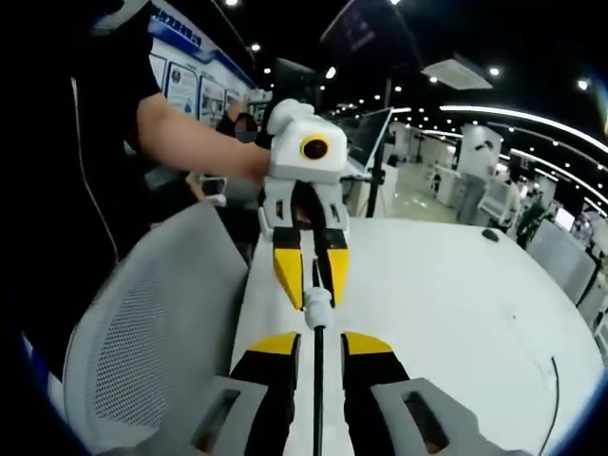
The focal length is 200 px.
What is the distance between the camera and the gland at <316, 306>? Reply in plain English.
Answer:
The depth is 13.2cm.
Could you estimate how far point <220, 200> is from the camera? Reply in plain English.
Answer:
It's roughly 120.0cm from the lens.
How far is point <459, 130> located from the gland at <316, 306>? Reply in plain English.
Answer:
Close to 701.0cm.
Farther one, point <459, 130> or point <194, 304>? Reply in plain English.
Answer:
Point <459, 130>, I'd say.
